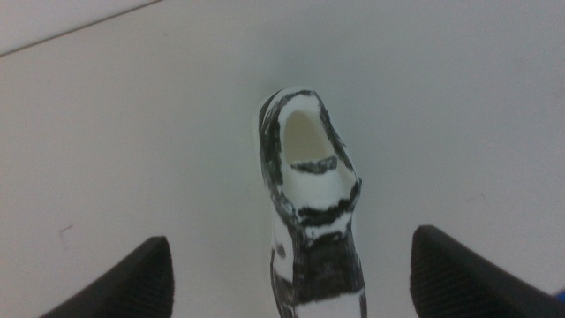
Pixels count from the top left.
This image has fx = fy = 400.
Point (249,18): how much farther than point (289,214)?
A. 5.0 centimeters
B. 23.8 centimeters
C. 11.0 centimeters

C

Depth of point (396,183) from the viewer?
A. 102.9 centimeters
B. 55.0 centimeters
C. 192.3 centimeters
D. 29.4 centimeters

D

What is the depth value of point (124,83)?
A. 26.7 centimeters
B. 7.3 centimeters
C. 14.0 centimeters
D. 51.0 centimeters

A

